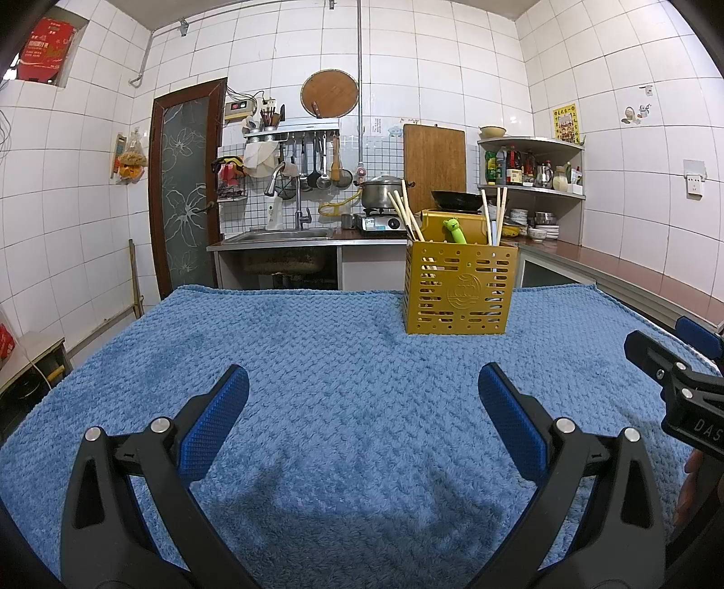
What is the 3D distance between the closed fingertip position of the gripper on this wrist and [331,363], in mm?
190

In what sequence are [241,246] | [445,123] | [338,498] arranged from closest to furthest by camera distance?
[338,498]
[241,246]
[445,123]

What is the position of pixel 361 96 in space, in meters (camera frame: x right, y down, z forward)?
(0.000, -1.242, 1.499)

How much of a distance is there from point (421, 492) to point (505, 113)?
2.267m

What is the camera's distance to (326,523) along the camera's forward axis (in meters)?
0.128

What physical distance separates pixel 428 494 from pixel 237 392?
14.8cm

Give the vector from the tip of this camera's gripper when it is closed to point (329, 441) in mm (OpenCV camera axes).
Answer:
(-26, 87, 70)

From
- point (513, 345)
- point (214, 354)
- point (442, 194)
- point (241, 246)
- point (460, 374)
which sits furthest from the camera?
point (442, 194)

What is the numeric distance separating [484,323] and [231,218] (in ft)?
5.730

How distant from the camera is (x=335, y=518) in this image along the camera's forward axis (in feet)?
0.437

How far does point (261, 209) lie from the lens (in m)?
1.671

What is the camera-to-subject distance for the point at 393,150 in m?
1.628

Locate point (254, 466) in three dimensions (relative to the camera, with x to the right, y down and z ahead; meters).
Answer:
(-0.080, 0.133, 0.167)

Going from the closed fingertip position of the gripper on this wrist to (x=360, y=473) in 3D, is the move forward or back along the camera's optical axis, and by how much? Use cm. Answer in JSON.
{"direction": "forward", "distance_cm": 4.0}

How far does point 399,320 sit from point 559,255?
0.969 meters

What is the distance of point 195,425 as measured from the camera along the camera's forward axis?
6.4 centimetres

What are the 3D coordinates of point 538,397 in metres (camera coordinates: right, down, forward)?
(0.185, 0.114, 0.235)

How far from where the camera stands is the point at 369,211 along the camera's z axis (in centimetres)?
141.1

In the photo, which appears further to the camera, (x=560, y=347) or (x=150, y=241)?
(x=150, y=241)

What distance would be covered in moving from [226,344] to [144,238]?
202.5cm

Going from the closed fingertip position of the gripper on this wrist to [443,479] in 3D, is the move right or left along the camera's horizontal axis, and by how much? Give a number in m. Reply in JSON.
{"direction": "right", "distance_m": 0.059}

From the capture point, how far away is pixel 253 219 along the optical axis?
1.688 m

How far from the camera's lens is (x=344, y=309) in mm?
467

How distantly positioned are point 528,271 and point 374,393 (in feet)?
4.100

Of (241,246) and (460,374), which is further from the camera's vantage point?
(241,246)

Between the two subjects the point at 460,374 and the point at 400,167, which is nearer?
the point at 460,374

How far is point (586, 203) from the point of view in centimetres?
125.1
